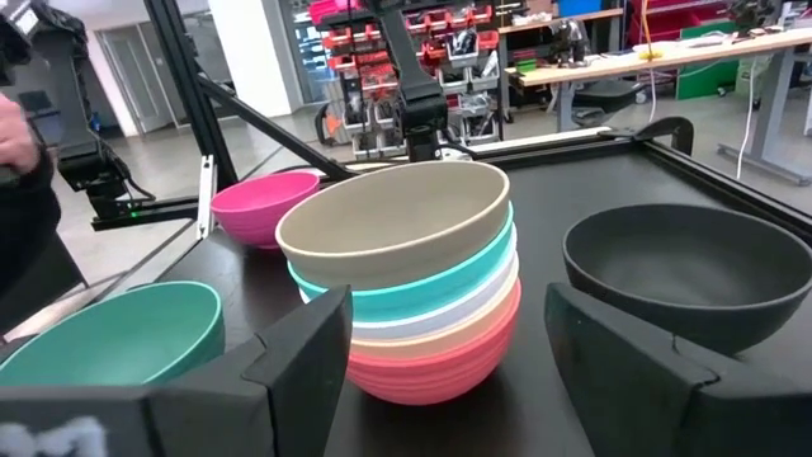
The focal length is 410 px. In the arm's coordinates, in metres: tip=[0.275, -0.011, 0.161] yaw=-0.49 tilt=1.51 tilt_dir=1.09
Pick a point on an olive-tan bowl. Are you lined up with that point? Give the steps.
Olive-tan bowl: pixel (396, 221)
Going straight down, the gripper lands: below the image
Offset right in the image ≈ -0.031 m
Offset up in the image ≈ 0.219 m
Image right, in the arm's axes = (cos(yaw), sin(yaw)) = (cos(-0.49), sin(-0.49)) = (0.882, -0.471)
Image up, in the arm's axes = (-sin(yaw), cos(yaw)) = (0.471, 0.882)
Move = offset right × image right + offset up × image up = -0.031 × (0.882, -0.471) + 0.219 × (0.471, 0.882) = (0.076, 0.208) m
Goal = tip + move = (0.275, -0.011) + (0.076, 0.208) = (0.351, 0.197) m
Distance to move = √(0.076² + 0.208²) = 0.221 m
Lined up (within 0.02 m)? 0.221 ≥ 0.02, so no
